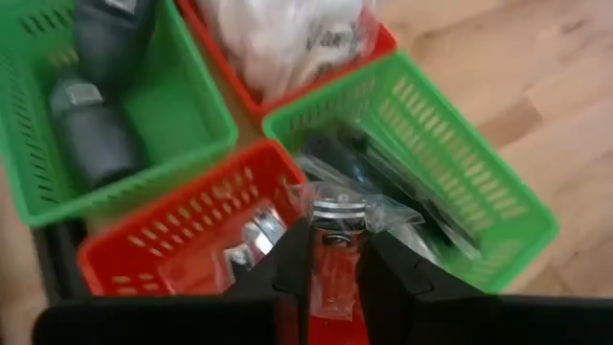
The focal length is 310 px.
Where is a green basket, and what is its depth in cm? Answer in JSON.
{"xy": [386, 95], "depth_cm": 23.3}
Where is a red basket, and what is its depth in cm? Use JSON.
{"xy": [259, 109], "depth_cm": 18.1}
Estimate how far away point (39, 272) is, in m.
0.19
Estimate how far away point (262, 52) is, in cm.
20.8
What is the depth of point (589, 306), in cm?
3.5
